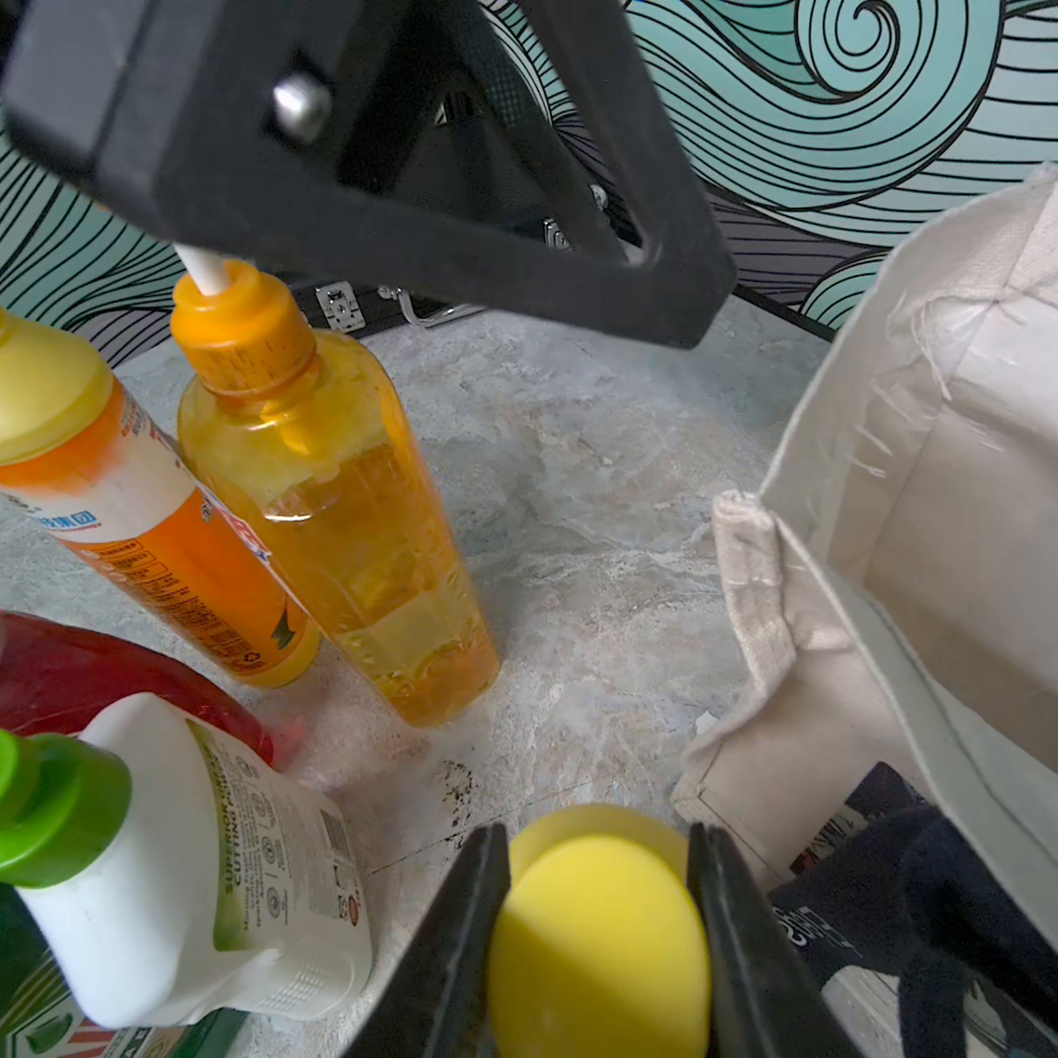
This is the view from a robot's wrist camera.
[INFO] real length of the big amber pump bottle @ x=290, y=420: 8.9 inches
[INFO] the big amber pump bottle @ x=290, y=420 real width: 2.5 inches
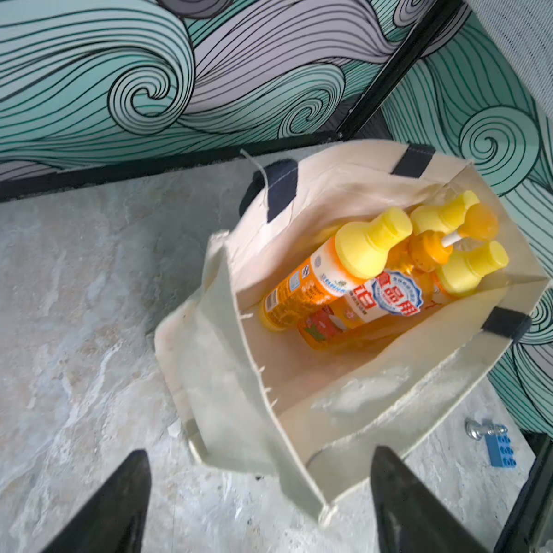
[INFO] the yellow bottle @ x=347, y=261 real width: 2.0 inches
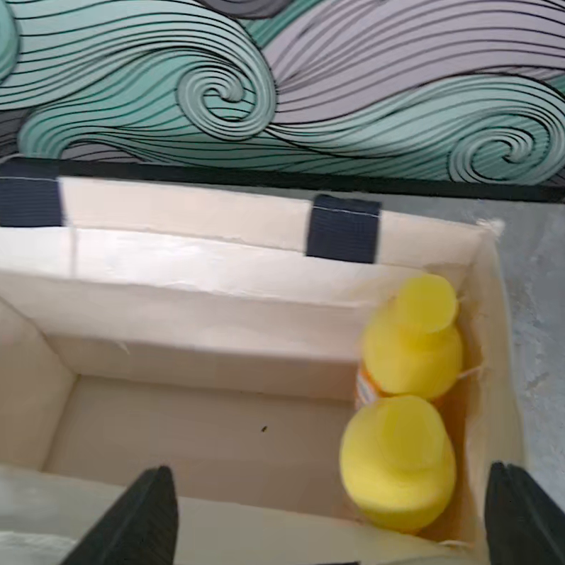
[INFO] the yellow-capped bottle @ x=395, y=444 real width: 1.9 inches
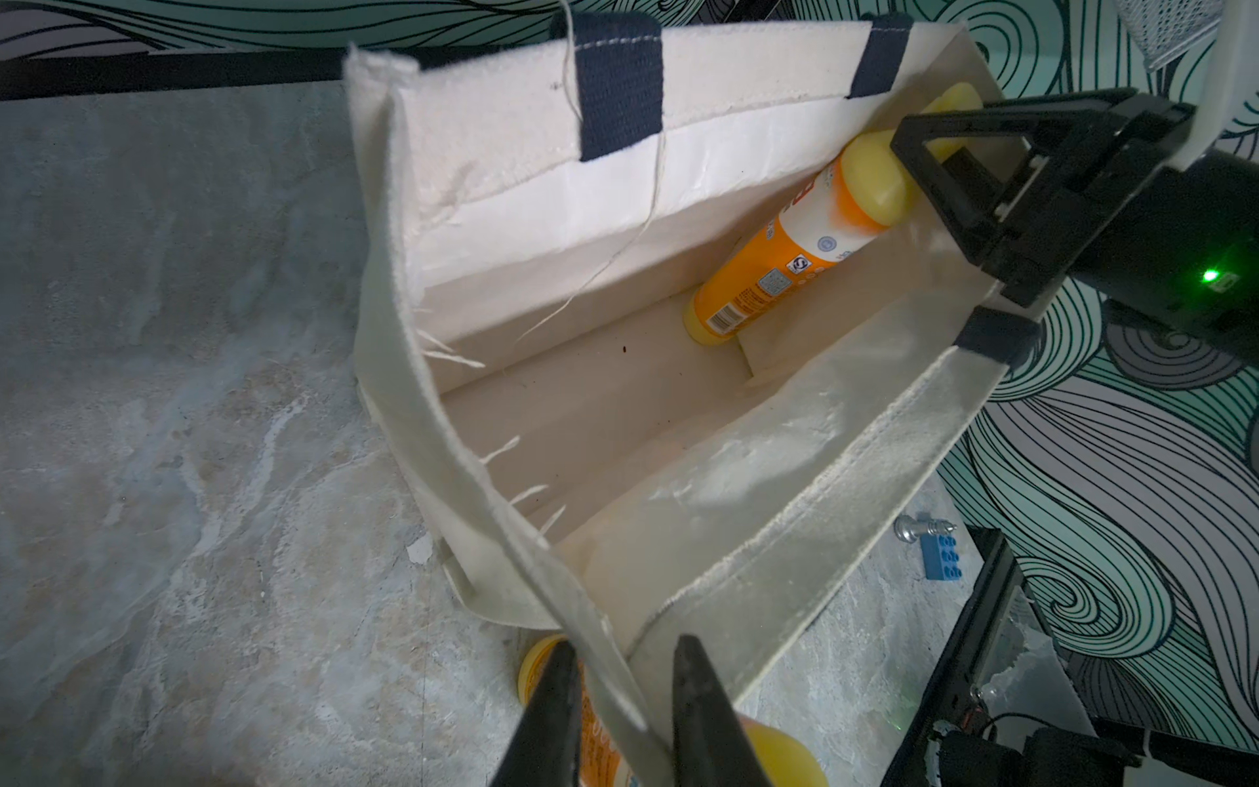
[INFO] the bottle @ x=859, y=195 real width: 1.8 inches
